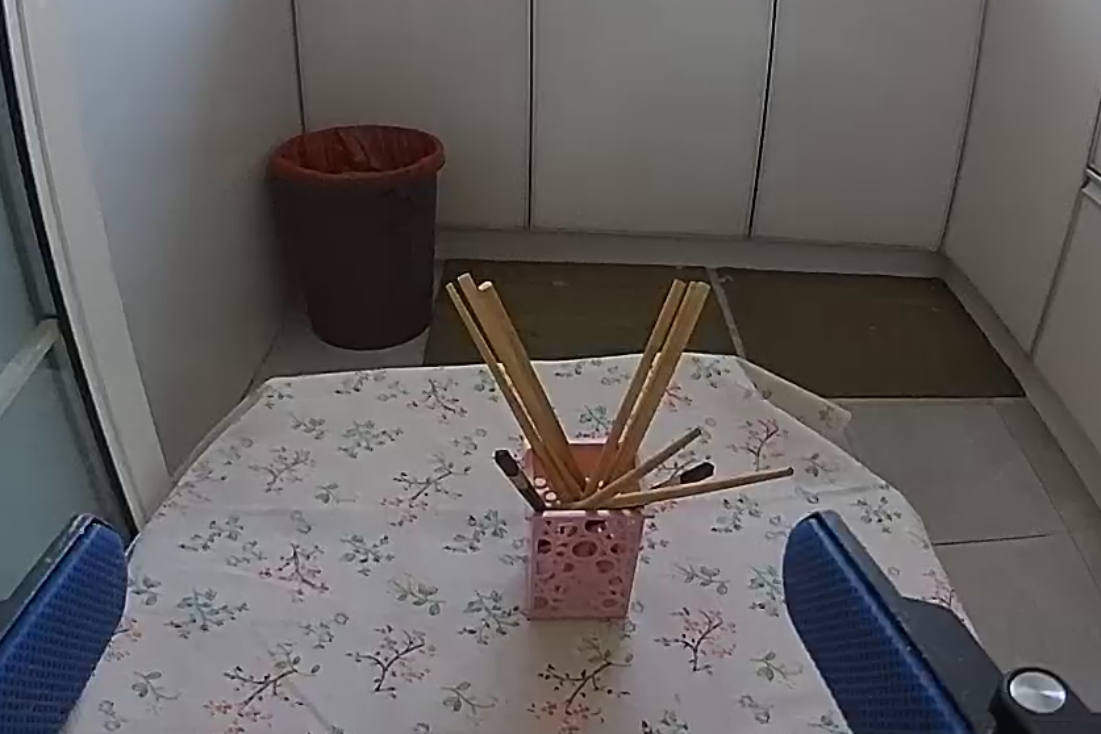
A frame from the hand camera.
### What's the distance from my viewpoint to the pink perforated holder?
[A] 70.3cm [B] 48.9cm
B

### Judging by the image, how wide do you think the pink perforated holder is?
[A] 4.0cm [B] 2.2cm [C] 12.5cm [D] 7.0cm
D

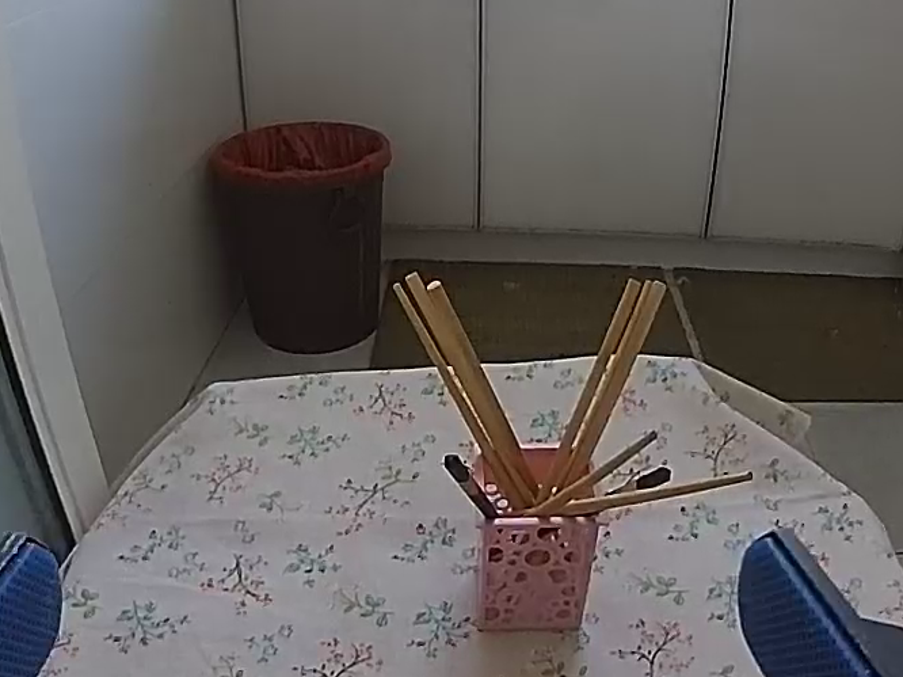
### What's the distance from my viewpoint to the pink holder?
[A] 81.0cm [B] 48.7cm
B

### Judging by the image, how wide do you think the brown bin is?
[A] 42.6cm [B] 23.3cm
B

